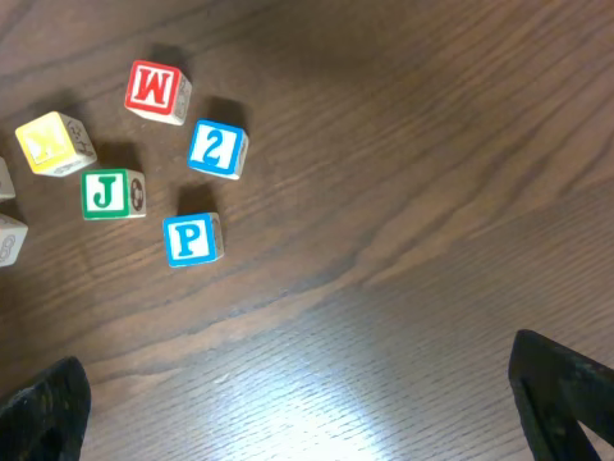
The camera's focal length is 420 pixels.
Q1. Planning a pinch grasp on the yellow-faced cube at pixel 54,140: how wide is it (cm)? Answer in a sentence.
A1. In reality, the yellow-faced cube at pixel 54,140 is 3.8 centimetres wide.

